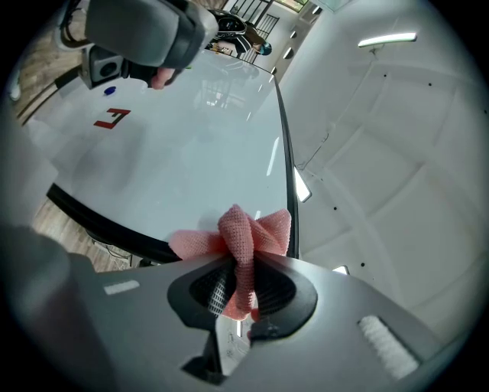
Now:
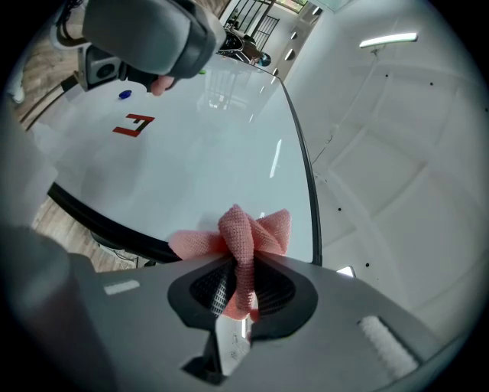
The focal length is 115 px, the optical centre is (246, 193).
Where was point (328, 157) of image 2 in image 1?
[324, 156]
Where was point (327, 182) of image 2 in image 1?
[322, 181]
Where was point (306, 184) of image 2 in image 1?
[283, 175]
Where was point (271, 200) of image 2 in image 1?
[236, 189]
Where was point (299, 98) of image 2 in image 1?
[297, 96]
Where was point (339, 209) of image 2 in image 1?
[335, 208]
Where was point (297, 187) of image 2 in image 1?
[272, 176]
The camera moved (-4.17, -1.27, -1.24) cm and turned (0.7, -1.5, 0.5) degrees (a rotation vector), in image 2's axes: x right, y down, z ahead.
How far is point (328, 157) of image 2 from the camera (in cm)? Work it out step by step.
In image 1: (324, 156)
Lens distortion: too large to triangulate
Depth by eye ≈ 239.0 cm
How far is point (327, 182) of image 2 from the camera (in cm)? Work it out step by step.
In image 1: (322, 181)
Lens distortion: too large to triangulate
Depth by eye ≈ 227.2 cm
